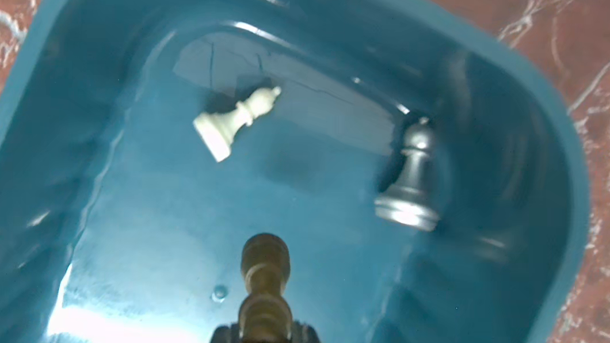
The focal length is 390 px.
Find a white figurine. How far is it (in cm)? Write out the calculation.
Pixel: (215, 125)
Endpoints: (204, 141), (281, 91)
Size in pixels = sqrt((281 - 204)^2 + (141 - 91)^2) = 92 px
Physical size ≈ 3.7 cm
Distance from the camera = focal length * physical size / size in pixels = 390 * 3.7 / 92 = 15.7 cm
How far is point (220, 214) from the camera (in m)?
0.17
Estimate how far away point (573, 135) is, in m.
0.11
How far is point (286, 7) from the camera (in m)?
0.14
